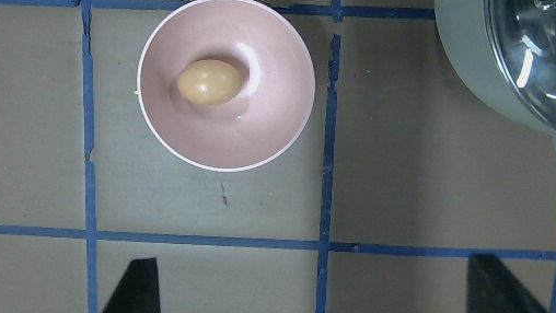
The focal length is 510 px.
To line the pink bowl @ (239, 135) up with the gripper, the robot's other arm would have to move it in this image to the right.
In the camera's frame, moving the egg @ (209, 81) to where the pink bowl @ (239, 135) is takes 3 cm right, 5 cm down and 2 cm forward.
